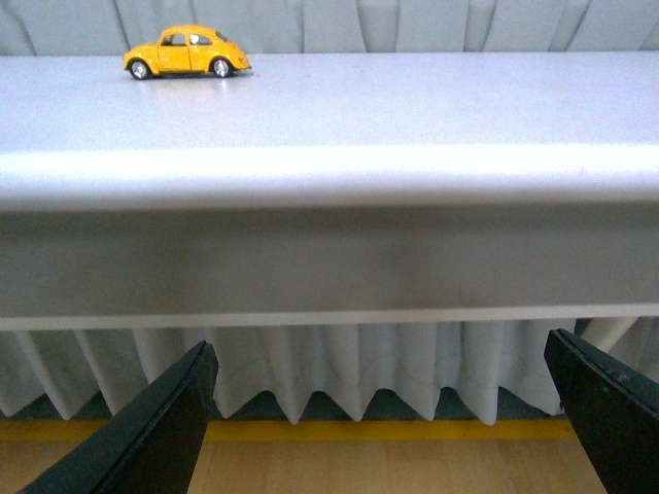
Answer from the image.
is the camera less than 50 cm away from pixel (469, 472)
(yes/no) No
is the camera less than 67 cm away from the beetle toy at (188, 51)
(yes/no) Yes
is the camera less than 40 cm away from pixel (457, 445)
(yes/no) No
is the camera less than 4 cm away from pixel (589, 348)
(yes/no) No
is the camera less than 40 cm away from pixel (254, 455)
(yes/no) No
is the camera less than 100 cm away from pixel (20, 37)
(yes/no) Yes
